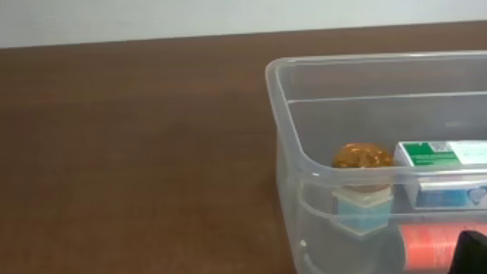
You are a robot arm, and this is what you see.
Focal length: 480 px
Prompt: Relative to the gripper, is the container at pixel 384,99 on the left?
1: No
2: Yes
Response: 1: No

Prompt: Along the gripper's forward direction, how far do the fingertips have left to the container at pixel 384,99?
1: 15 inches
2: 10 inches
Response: 2: 10 inches

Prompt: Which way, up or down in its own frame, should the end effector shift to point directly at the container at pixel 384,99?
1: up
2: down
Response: 2: down

